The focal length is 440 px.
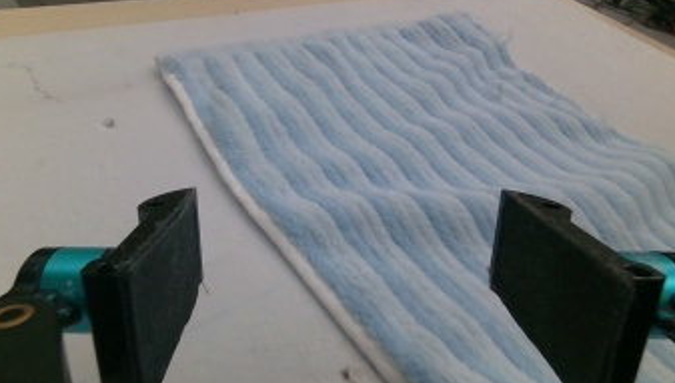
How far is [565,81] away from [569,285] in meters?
0.329

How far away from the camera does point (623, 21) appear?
2.782m

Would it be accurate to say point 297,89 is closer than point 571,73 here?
Yes

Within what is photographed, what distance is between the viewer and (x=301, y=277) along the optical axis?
0.166m

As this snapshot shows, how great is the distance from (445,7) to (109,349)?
0.423 meters

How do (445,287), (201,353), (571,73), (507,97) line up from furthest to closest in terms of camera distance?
(571,73) > (507,97) > (445,287) > (201,353)

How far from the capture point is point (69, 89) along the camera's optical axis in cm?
20.9

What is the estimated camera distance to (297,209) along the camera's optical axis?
191 millimetres

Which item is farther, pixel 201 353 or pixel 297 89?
pixel 297 89

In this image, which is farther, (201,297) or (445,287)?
(445,287)

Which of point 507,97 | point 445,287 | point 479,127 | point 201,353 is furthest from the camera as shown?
point 507,97

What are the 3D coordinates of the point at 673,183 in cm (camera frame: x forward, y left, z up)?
(28.5, -20.8, 0.5)

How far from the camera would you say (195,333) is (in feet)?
0.460

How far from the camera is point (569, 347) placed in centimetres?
8.0

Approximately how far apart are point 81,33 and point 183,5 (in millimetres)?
80

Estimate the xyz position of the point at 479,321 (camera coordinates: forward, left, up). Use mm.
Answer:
(173, -55, -51)

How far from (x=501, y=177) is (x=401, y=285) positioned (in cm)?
10.4

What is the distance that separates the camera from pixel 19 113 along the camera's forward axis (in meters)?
0.190

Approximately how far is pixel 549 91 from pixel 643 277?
299 millimetres

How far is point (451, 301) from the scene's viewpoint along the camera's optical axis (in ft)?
0.579

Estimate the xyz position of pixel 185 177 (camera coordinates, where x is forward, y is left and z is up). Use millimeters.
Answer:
(188, 67, 6)

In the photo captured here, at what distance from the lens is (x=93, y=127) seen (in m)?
0.195

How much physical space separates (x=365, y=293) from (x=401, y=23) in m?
0.269
